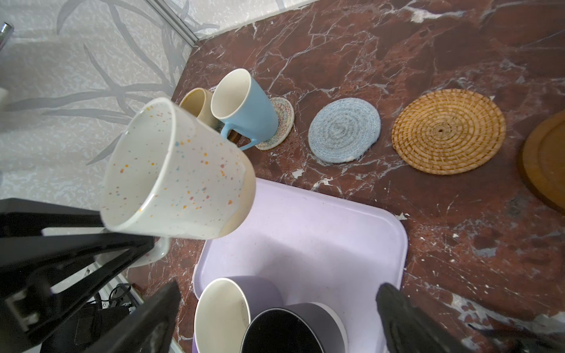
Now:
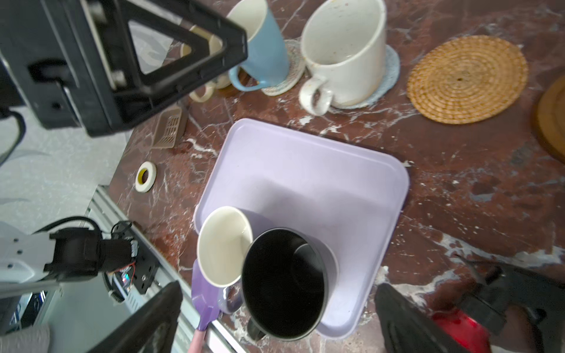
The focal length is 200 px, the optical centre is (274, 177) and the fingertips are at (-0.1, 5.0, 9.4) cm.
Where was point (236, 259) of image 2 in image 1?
[238, 326]
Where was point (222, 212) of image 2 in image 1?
[219, 284]
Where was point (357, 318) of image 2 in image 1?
out of view
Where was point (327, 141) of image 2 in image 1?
[321, 195]
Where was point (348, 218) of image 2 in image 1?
[350, 277]
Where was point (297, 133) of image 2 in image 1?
[290, 188]
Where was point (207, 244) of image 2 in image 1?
[204, 321]
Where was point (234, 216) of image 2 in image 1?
[231, 288]
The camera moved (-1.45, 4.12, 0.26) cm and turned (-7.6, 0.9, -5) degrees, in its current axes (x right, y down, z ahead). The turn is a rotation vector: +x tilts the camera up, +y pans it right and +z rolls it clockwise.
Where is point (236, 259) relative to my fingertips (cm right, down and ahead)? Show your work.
In image 1: (238, 326)
Lens distortion: small, but non-square pixels can throw off triangulation
Depth: about 30.4 cm
Right of the camera: about -5.8 cm
Down from the camera: about 11.6 cm
From the fingertips = (right, down, depth) - fingertips = (-5.8, 11.6, 30.4) - (-0.1, 5.0, 9.4) = (-5.7, 6.6, 21.0) cm
If I closed now, would that point be between the fingertips? no
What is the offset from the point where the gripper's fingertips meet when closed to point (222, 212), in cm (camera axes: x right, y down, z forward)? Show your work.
In image 1: (219, 284)
Lens distortion: small, but non-square pixels can throw off triangulation
Depth: about 26.2 cm
Right of the camera: about -6.8 cm
Down from the camera: about 4.3 cm
From the fingertips = (right, down, depth) - fingertips = (-6.8, 4.3, 26.2) - (-0.1, 5.0, 9.4) = (-6.7, -0.7, 16.8) cm
If I closed now, would that point be between the fingertips? no
